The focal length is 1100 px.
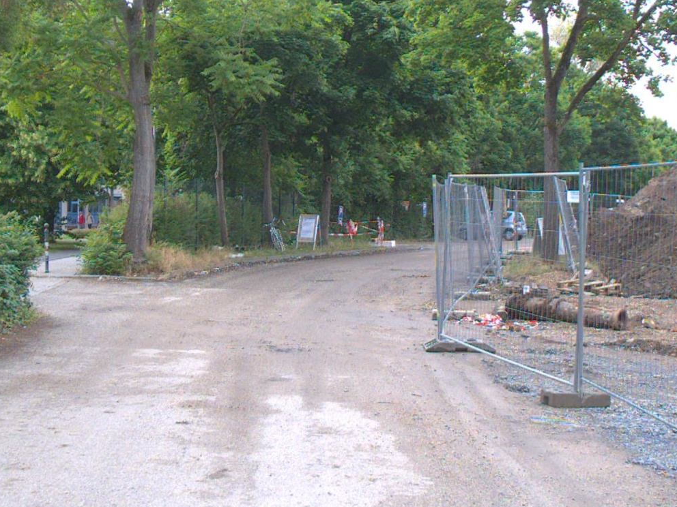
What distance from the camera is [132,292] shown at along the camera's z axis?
64.6 ft

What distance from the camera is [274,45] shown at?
27538 mm

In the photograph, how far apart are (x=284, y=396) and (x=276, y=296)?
33.2ft

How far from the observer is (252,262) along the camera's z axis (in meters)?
28.4

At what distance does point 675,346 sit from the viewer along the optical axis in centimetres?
1351

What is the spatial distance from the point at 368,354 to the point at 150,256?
12.3 m

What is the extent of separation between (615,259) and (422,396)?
18.7 meters

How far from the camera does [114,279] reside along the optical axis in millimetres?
22501

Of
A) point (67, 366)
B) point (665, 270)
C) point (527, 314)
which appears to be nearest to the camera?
point (67, 366)

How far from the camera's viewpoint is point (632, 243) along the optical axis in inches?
1084

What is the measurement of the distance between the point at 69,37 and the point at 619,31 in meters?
12.5

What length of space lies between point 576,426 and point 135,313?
29.3 feet

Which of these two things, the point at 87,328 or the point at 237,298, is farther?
the point at 237,298

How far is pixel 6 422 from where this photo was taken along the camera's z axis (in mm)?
7774

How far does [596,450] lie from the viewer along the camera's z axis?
7720mm

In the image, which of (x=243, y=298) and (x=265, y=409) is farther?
(x=243, y=298)

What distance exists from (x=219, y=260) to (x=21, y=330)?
1421cm

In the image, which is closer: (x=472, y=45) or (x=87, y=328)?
(x=87, y=328)

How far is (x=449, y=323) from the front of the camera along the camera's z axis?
15.6 m

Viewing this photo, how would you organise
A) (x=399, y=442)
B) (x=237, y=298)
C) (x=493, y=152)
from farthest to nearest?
(x=493, y=152) > (x=237, y=298) > (x=399, y=442)

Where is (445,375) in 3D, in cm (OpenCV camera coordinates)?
(104, 114, 1094)

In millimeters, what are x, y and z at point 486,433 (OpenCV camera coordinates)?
(1061, 1234, 8095)

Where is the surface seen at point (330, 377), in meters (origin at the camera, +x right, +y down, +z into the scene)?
(-0.08, 1.13, 10.60)
